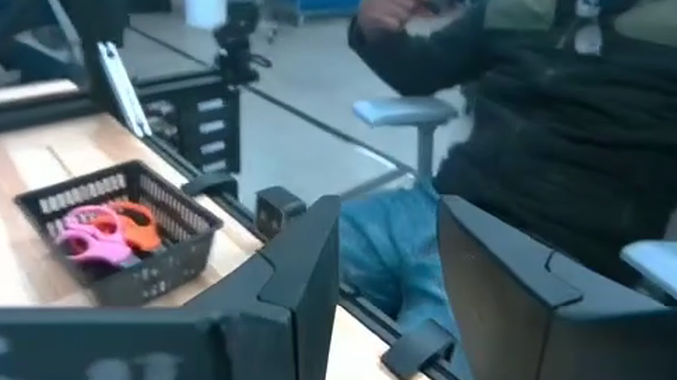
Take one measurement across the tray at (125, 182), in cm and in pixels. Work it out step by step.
Physical size ≈ 11.5 cm
Edges: (68, 271), (167, 181)
Size in pixels = √((167 - 68)² + (271 - 181)²) = 134 px
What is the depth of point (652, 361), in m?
0.043
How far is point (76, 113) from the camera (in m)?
0.666
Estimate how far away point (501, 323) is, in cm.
7.4
